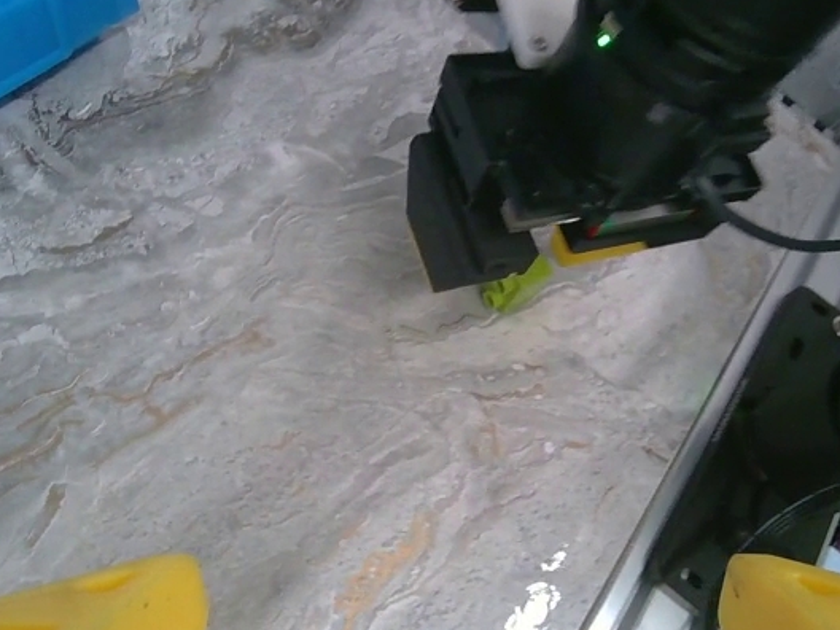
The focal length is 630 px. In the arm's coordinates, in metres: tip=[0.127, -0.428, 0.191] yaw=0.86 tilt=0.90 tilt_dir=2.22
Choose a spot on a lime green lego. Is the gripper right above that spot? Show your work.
Lime green lego: pixel (506, 295)
Going straight down, the gripper lands at: (349, 618)
Gap right in the image ≈ 0.065 m
Gap up in the image ≈ 0.147 m
Image right, in the arm's axes = (cos(yaw), sin(yaw)) = (cos(0.86), sin(0.86)) = (0.652, 0.758)
Image up, in the arm's axes = (-sin(yaw), cos(yaw)) = (-0.758, 0.652)
Move = gap right * image right + gap up * image up = 0.065 * (0.652, 0.758) + 0.147 * (-0.758, 0.652) = (-0.069, 0.145) m
Target = tip + move = (0.127, -0.428) + (-0.069, 0.145) = (0.058, -0.283) m
Length of the move = sqrt((-0.069)^2 + 0.145^2) = 0.161 m
Lined up (within 0.02 m)? 0.161 >= 0.02, so no
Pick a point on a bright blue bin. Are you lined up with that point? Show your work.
Bright blue bin: pixel (16, 27)
Going straight down, the gripper lands at: (349, 618)
Gap right in the image ≈ -0.156 m
Gap up in the image ≈ 0.218 m
Image right, in the arm's axes = (cos(yaw), sin(yaw)) = (cos(0.86), sin(0.86)) = (0.652, 0.758)
Image up, in the arm's axes = (-sin(yaw), cos(yaw)) = (-0.758, 0.652)
Move = gap right * image right + gap up * image up = -0.156 * (0.652, 0.758) + 0.218 * (-0.758, 0.652) = (-0.267, 0.024) m
Target = tip + move = (0.127, -0.428) + (-0.267, 0.024) = (-0.140, -0.404) m
Length of the move = sqrt((-0.267)^2 + 0.024^2) = 0.268 m
Lined up (within 0.02 m)? 0.268 >= 0.02, so no
